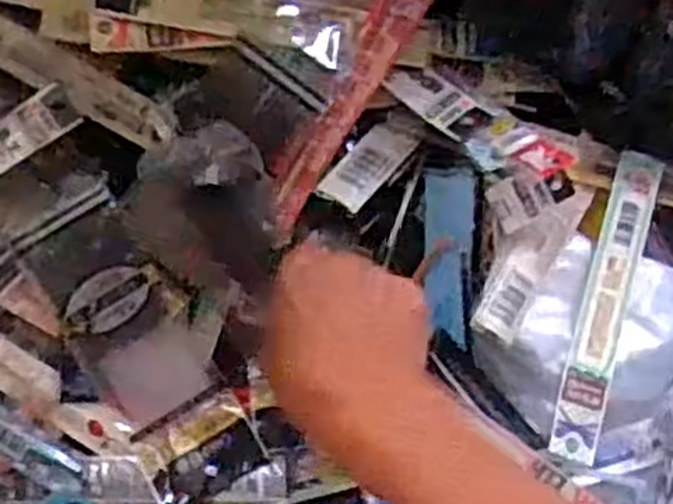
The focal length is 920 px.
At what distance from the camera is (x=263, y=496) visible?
0.48m

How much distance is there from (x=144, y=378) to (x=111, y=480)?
0.06 m

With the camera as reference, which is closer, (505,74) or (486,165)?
(486,165)

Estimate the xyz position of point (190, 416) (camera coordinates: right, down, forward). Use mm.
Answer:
(-80, 90, 493)

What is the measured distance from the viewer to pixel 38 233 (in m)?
0.50

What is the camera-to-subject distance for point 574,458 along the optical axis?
0.48 metres

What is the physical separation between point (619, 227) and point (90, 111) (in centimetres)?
29.6

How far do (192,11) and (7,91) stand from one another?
4.31 inches

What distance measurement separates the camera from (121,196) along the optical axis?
0.50 metres

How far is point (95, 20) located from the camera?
47.8cm

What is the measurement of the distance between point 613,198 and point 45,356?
32.7cm

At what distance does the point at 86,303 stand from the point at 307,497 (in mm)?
160

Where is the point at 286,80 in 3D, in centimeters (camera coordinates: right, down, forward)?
(-2.7, -9.0, 48.8)

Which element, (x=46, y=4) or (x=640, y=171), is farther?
(x=640, y=171)

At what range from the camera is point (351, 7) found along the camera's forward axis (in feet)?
1.62

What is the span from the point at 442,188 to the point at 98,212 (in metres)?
0.19

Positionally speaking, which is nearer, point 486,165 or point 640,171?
point 486,165

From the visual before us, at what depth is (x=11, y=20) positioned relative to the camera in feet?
1.60

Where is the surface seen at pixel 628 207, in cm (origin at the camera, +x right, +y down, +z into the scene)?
(16.1, -2.4, 52.2)

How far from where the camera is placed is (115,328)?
1.618 ft

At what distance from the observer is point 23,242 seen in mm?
498
